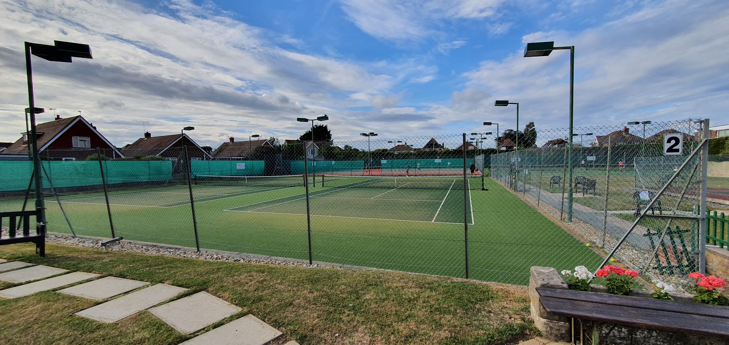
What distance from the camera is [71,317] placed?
11.2 ft

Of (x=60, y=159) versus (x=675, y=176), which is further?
(x=60, y=159)

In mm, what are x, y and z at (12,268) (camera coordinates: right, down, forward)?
(-5666, 1551, 5191)

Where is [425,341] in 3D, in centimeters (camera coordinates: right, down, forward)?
(56, 155, 296)

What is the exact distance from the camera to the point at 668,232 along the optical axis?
5121 mm

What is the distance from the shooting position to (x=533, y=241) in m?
7.64

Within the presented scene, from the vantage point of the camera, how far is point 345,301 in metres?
3.76

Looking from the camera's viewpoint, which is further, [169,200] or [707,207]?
[169,200]

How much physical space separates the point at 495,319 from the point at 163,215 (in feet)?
41.9

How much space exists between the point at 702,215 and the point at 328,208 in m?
10.9

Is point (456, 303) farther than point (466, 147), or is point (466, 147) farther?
point (466, 147)

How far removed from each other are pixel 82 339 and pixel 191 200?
11.8ft

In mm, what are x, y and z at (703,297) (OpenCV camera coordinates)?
(3057, 1133, 2910)

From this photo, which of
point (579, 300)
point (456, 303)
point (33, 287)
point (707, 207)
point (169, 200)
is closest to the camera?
point (579, 300)

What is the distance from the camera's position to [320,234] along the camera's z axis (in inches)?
344

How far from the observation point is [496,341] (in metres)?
2.97

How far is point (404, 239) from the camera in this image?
8.12 meters

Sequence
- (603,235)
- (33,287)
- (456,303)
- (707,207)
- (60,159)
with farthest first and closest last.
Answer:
(60,159), (707,207), (603,235), (33,287), (456,303)

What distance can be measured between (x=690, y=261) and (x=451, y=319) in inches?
176

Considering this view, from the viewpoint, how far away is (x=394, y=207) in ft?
44.2

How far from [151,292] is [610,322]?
16.2 ft

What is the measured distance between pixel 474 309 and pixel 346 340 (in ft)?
4.90

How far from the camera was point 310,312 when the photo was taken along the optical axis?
138 inches
